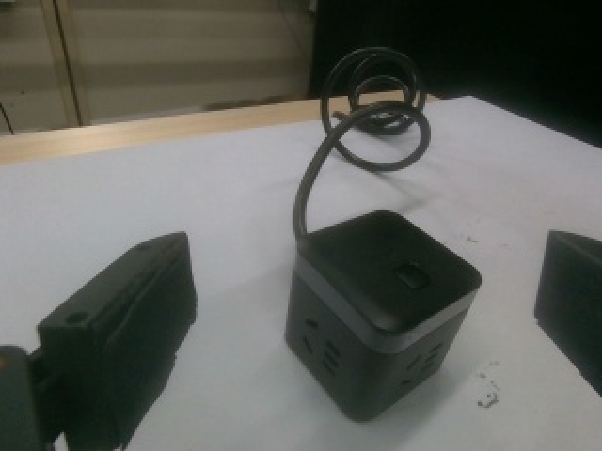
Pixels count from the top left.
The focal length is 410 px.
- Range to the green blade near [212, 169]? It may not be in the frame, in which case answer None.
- None
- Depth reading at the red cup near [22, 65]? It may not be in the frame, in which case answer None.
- None
